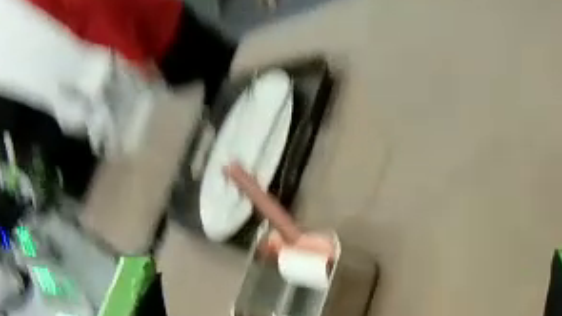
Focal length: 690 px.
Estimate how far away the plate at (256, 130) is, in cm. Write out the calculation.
Actual size: about 26.7 cm
Opposite edges: (209, 238), (281, 70)
Size in the image = sqrt((281 - 209)^2 + (238 - 70)^2) = 183 px
Depth = focal length * actual size / size in the image = 690 * 26.7 / 183 = 100.7 cm
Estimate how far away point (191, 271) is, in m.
1.01
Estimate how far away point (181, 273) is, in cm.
103.8
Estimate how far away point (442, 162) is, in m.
0.64
